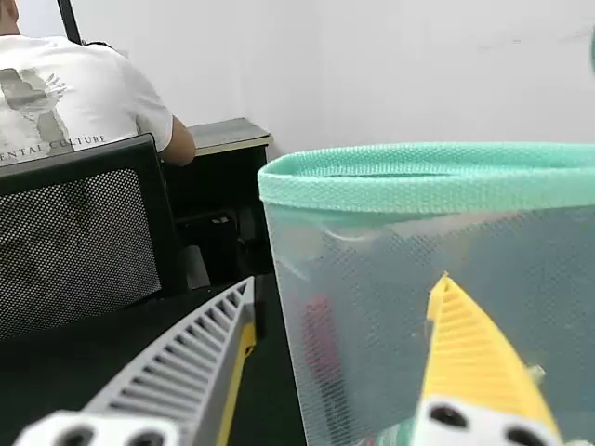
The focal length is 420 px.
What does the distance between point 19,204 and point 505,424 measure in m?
0.525

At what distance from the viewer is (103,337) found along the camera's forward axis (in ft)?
1.481

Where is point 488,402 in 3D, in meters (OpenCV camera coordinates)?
(0.038, 0.035, 0.081)

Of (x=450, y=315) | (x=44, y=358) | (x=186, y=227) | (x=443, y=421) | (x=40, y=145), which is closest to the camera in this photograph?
(x=443, y=421)

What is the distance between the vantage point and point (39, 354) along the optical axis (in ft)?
1.422

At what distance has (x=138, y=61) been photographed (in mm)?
1849

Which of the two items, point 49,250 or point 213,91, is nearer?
point 49,250

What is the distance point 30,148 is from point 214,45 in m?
1.441

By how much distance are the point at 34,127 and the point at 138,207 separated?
20.5cm

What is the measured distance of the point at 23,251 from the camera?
0.500 metres

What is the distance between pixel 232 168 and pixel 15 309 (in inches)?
48.39

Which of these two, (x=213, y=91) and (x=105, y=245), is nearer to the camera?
(x=105, y=245)

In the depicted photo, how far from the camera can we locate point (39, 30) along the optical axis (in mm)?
1752

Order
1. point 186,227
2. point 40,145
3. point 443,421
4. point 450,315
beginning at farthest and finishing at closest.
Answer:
point 186,227, point 40,145, point 450,315, point 443,421

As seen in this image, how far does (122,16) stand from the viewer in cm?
178.3

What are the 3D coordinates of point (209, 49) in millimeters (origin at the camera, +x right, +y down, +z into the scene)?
(-344, -746, 1877)

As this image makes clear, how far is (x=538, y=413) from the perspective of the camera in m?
0.078

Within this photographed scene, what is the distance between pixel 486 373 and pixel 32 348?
482 mm

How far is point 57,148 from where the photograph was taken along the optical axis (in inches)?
23.83

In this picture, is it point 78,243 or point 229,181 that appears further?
point 229,181

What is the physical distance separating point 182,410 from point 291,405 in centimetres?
27.9

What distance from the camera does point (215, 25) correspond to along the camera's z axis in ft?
6.060

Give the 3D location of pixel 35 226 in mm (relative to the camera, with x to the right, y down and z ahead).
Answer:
(-293, 9, 495)
